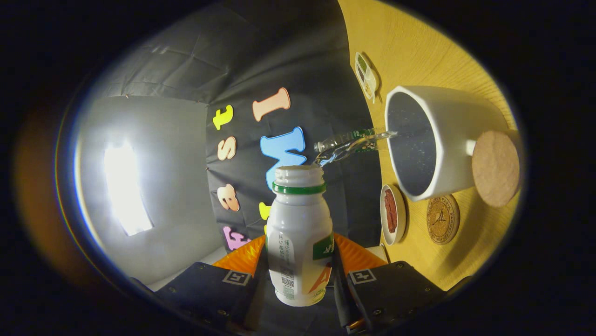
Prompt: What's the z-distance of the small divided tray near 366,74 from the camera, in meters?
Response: 0.364 m.

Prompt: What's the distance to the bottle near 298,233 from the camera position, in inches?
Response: 3.6 in.

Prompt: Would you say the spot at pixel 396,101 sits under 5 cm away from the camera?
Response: Nope.

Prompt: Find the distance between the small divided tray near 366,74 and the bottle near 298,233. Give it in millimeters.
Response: 542 mm.

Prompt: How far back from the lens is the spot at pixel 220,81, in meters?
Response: 0.767 m.

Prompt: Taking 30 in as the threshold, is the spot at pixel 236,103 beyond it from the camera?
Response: Yep.

